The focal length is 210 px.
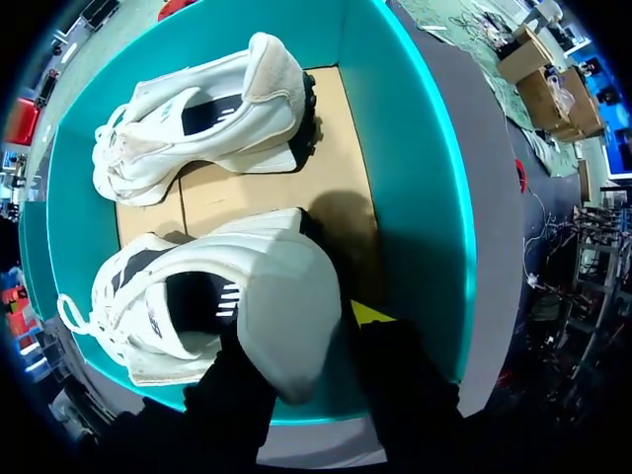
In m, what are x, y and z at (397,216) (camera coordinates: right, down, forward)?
(0.059, -0.008, 0.154)

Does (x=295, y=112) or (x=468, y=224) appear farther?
(x=295, y=112)

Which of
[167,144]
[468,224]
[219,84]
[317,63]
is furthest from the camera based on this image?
[317,63]

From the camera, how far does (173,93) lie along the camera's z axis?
0.12 metres

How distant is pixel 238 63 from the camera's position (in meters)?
0.11

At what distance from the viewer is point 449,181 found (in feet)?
0.26

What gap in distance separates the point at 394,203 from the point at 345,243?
0.07 meters

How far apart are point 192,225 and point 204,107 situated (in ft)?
0.42

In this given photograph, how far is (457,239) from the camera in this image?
0.263ft

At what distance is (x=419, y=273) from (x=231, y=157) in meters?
0.17

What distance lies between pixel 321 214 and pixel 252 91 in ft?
0.44

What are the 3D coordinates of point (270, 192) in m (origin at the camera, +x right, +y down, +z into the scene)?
(-0.051, -0.036, 0.205)

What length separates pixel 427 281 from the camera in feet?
0.39

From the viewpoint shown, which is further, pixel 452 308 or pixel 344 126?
pixel 344 126

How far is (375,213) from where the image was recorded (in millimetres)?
209

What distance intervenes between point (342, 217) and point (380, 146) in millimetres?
81

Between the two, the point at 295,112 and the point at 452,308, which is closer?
the point at 452,308

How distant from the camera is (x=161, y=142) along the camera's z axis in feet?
0.33

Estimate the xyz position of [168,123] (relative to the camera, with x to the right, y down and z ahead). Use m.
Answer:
(-0.107, -0.073, 0.105)

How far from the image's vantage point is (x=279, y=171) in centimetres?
19.4

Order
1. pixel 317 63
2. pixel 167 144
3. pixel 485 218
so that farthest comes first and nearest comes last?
pixel 485 218 → pixel 317 63 → pixel 167 144

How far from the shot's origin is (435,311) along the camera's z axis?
0.354 ft

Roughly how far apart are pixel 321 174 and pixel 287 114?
3.40 inches
